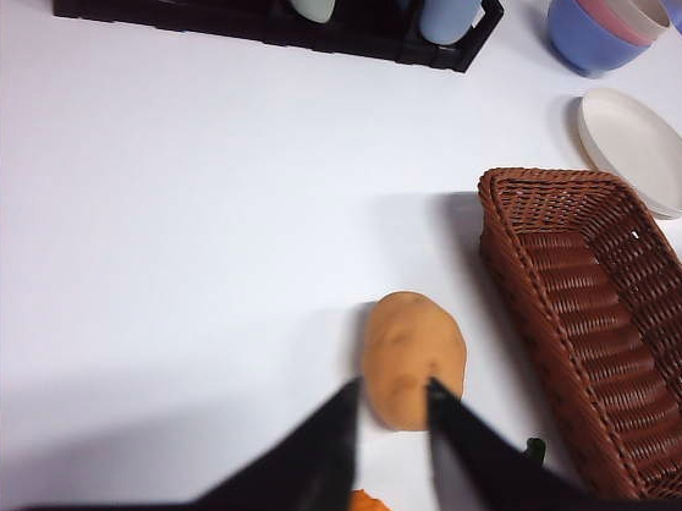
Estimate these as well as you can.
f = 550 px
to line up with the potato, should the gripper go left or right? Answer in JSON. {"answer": "right"}
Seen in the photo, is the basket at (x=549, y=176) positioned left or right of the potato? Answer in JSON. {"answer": "right"}
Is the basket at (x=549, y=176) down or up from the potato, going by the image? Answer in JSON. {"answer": "up"}
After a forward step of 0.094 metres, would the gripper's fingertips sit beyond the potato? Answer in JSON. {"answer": false}
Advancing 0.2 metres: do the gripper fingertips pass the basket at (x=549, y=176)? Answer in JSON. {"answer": false}
